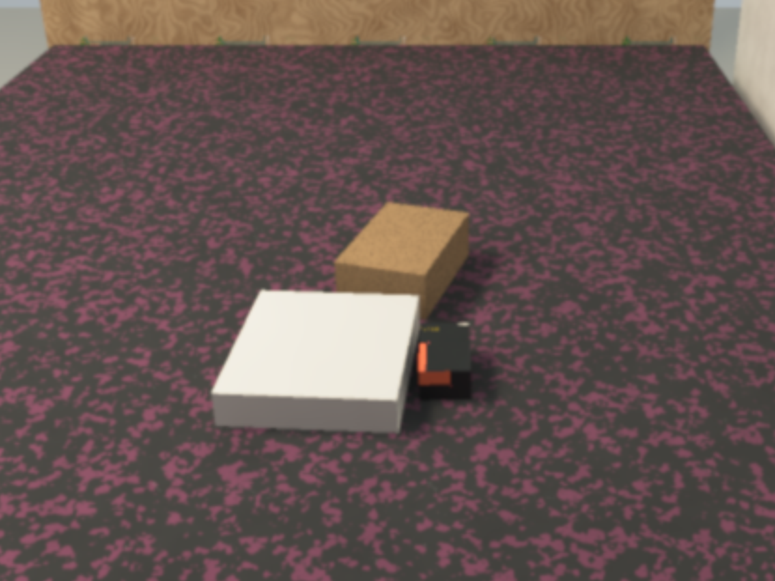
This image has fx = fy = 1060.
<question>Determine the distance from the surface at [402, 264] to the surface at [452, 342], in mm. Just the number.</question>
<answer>125</answer>
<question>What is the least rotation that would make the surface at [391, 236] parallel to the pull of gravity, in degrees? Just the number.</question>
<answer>90</answer>
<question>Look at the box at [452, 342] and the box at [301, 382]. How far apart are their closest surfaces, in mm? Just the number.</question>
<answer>7</answer>
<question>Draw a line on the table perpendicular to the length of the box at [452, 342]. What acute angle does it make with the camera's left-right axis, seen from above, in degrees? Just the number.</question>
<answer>4</answer>
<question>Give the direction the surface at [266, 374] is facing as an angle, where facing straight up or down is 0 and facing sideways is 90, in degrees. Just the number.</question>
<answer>0</answer>
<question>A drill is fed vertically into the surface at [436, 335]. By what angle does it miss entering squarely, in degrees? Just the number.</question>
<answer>0</answer>
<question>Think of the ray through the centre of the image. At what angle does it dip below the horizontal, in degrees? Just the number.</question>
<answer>29</answer>
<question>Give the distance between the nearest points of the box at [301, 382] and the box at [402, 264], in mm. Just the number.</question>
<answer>12</answer>
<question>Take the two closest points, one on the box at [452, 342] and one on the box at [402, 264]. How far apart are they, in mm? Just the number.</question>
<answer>57</answer>
